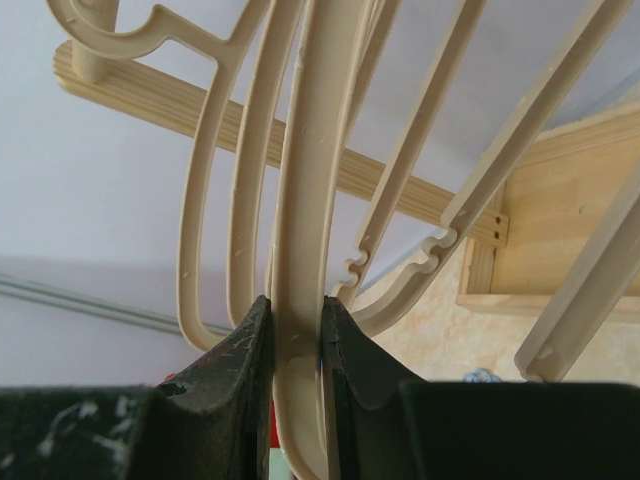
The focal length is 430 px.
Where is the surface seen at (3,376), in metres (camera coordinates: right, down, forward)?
(-0.593, 0.256, 0.792)

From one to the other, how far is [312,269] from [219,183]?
619 mm

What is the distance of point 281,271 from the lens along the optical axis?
12.2 cm

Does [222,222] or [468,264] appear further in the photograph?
[222,222]

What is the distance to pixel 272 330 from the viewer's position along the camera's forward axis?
10.7cm

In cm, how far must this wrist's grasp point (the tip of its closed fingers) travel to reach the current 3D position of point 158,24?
24.1

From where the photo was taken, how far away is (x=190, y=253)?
1.015ft

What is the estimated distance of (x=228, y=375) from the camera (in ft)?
0.262

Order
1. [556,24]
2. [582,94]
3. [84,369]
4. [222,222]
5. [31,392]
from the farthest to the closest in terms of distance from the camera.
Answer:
[84,369] > [222,222] > [582,94] > [556,24] > [31,392]

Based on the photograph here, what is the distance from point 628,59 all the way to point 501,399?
0.680 meters

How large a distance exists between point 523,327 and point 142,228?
63.9cm

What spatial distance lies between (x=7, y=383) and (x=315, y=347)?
0.916 m

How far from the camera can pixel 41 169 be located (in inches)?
25.96

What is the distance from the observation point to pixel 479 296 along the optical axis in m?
0.571

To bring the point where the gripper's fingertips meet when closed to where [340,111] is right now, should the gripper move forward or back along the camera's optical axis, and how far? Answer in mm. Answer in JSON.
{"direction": "back", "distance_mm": 38}

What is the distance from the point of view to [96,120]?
0.602m

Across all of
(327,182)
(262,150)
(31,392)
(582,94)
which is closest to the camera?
(31,392)

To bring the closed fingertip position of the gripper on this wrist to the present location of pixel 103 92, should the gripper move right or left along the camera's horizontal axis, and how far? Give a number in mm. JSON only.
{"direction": "left", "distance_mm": 185}

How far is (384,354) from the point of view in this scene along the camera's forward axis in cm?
9.3

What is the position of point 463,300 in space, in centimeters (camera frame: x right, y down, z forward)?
(19.7, 8.3, 59.5)

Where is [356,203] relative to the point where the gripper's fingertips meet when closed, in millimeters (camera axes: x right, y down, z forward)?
(68, -84, 599)

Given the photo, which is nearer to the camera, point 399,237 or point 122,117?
point 122,117

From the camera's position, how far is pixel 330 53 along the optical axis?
107 mm

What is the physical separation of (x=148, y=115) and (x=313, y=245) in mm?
339

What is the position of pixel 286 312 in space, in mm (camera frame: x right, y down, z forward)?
(-10, 21, 124)

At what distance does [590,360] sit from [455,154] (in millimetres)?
344
